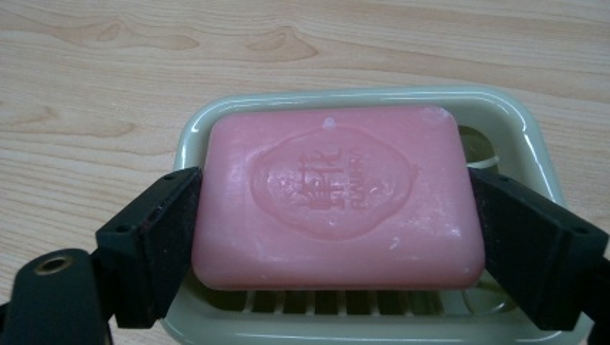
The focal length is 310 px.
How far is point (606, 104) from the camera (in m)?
0.138
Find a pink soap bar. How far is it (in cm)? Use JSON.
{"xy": [337, 209], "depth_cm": 8.4}
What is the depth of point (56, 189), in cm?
14.3
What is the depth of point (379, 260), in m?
0.080
